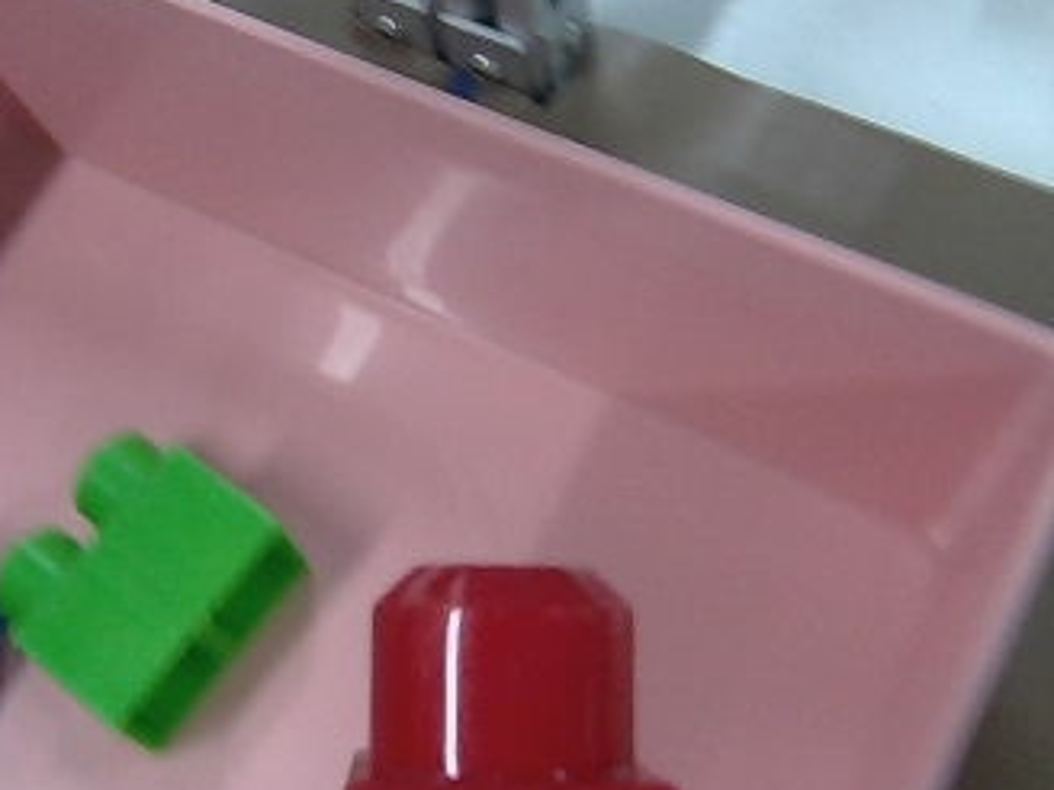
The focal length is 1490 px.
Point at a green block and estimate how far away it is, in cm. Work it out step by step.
Pixel: (139, 618)
Opposite edges: (61, 681), (225, 478)
Size in the image = √((225 − 61)² + (681 − 478)²) = 261 px
Physical size ≈ 6.3 cm
Depth = focal length × physical size / size in the image = 1490 × 6.3 / 261 = 36.0 cm
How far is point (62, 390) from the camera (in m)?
0.427
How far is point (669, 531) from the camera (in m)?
0.381
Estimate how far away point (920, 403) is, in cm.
31.4
